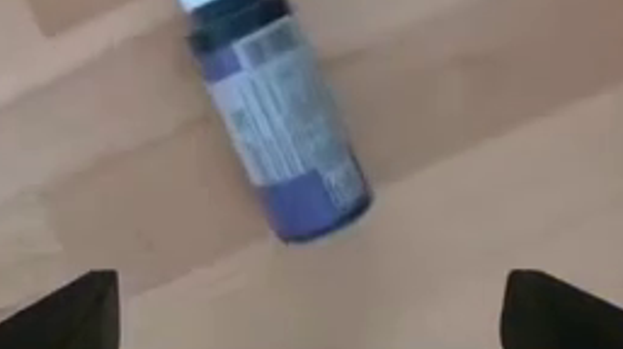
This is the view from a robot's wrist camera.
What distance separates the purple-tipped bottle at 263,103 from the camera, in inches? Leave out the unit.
9.9
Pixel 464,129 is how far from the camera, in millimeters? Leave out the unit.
302
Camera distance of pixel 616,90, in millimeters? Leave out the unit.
314
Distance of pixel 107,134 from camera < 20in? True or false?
true
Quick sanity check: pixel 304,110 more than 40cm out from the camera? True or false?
false
